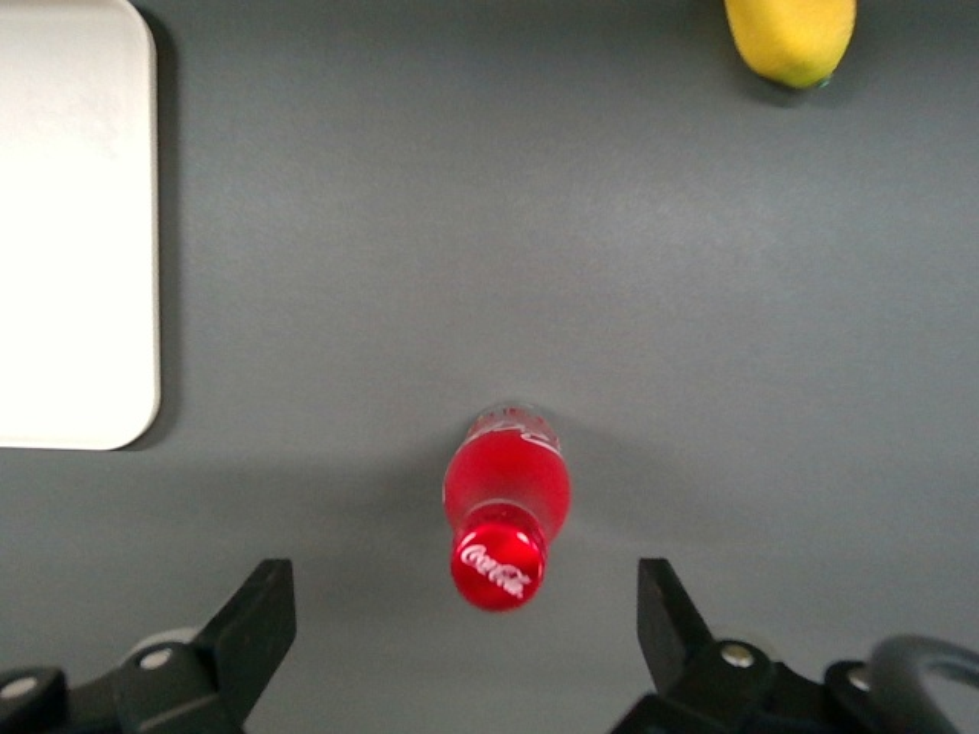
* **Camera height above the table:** 34.2 cm
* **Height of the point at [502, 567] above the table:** 17.4 cm
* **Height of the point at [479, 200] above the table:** 0.0 cm
